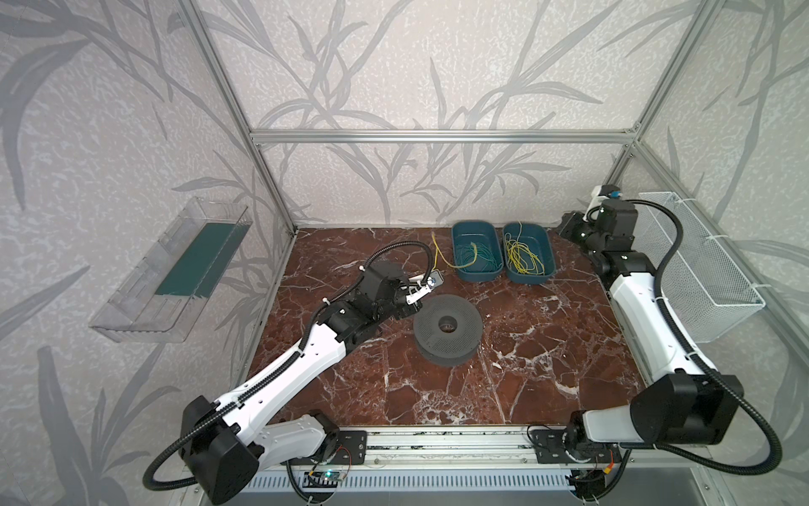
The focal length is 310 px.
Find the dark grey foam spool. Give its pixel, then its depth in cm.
(456, 348), 85.3 cm
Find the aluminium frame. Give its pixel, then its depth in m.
(257, 137), 0.960 m
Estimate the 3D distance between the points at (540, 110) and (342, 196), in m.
0.733
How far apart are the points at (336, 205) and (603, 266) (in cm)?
94.9
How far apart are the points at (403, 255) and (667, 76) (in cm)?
93.3
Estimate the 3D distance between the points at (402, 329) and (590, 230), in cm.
59.1
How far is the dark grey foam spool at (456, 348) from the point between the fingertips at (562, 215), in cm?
45.0
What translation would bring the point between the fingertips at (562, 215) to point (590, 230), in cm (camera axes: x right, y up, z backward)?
-0.1, -5.0, 13.9
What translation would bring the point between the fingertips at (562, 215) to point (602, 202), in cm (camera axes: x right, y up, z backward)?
-1.1, 0.1, 19.9
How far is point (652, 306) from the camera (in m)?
0.491
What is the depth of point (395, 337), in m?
0.943
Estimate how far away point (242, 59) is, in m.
0.815
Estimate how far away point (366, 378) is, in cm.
86.4
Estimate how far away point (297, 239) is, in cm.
120.4
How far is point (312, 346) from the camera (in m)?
0.487
